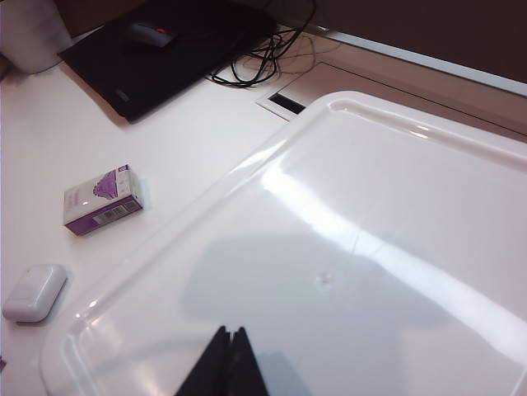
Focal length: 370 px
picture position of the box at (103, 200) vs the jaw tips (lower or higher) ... higher
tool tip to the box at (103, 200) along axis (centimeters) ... 27
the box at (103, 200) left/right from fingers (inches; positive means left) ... 7
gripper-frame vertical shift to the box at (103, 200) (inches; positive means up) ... -5
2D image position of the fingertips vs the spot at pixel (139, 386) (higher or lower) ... higher
